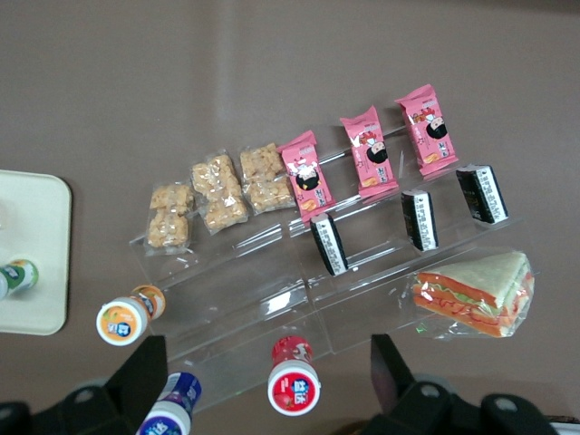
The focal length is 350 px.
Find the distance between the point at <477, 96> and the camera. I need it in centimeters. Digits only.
56.2
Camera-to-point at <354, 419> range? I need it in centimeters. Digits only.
61.2
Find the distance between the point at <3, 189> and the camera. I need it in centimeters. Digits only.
55.9
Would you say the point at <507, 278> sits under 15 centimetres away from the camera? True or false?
False.
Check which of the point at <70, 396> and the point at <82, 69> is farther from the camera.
point at <82, 69>
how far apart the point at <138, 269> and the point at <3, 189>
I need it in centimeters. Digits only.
24.9
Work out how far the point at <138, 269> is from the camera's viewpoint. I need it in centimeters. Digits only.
57.8
